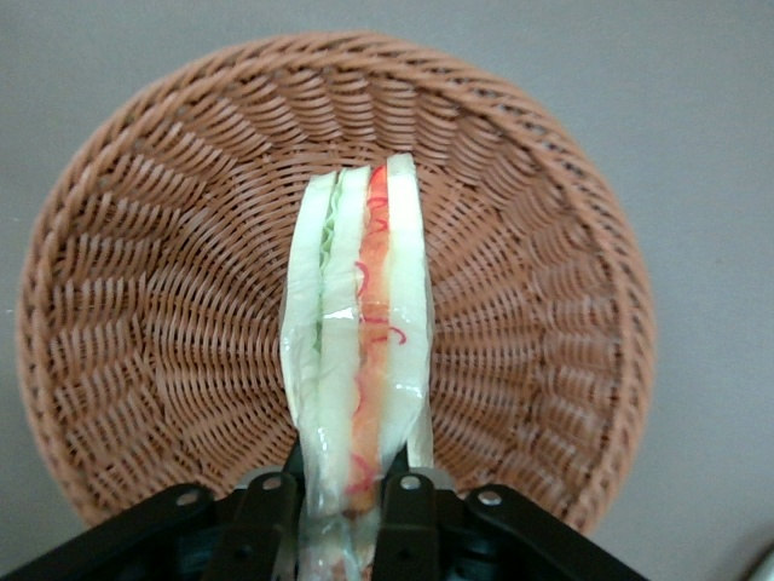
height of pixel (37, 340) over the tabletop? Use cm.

5.3 cm

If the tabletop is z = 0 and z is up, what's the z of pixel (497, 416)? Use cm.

1.7 cm

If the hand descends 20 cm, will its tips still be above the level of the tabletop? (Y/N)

N

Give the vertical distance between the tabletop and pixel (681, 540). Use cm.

0.0 cm

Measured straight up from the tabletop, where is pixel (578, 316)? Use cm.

3.7 cm

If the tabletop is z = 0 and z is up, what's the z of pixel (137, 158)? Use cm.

4.5 cm

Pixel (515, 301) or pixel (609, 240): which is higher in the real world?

pixel (609, 240)

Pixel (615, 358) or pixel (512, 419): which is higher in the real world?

pixel (615, 358)

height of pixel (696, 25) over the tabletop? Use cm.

0.0 cm

